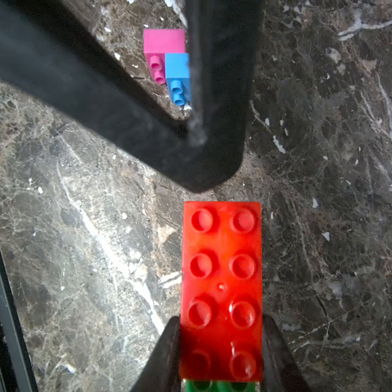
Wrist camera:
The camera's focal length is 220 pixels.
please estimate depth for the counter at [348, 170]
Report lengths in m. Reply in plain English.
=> The counter at [348, 170] lies at roughly 0.19 metres from the camera.
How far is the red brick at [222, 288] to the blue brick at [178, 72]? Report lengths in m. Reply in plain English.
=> Between the red brick at [222, 288] and the blue brick at [178, 72], the distance is 0.15 metres.
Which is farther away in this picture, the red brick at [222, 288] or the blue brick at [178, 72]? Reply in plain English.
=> Comparing how far the red brick at [222, 288] and the blue brick at [178, 72] are from the camera, the farther is the blue brick.
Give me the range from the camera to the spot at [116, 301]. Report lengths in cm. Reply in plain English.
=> Looking through the camera, the spot at [116, 301] is about 18 centimetres away.
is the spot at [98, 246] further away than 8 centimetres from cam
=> yes
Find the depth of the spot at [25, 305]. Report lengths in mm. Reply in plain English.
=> The camera is separated from the spot at [25, 305] by 182 millimetres.
